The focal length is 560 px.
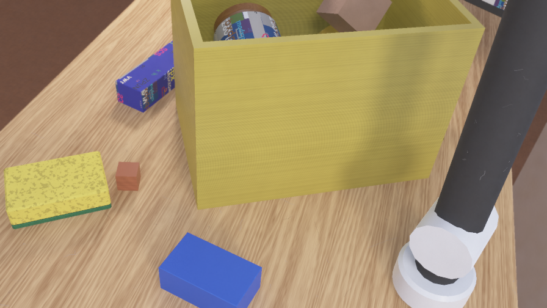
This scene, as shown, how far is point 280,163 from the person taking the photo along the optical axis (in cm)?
63.6

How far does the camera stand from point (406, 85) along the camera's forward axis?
60.2 cm

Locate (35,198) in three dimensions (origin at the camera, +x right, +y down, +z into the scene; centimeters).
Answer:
(-25.8, 4.9, 60.7)

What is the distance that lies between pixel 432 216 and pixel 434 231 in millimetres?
17

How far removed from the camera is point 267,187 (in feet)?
2.160

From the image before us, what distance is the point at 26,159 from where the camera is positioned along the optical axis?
0.693m

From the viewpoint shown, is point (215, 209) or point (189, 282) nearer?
point (189, 282)

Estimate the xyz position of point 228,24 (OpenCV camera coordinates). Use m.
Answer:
(-0.052, -0.149, 0.644)

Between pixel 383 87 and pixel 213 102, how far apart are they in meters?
0.182

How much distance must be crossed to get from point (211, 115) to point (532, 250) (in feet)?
3.983

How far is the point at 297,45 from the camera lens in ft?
1.743

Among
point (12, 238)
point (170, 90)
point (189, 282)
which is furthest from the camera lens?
point (170, 90)

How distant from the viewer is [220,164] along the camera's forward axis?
0.613 metres

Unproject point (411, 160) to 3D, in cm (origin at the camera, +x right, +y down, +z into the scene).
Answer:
(17.1, 0.8, 69.1)

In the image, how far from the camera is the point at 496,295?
1.966 feet

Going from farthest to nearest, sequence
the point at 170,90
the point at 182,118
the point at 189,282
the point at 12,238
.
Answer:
the point at 170,90
the point at 182,118
the point at 12,238
the point at 189,282

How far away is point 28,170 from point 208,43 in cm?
27.9

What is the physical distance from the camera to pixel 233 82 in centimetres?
54.2

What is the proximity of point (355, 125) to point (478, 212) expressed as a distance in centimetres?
18.2

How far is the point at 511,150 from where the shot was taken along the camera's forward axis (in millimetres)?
442

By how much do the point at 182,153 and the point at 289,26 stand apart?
0.717ft
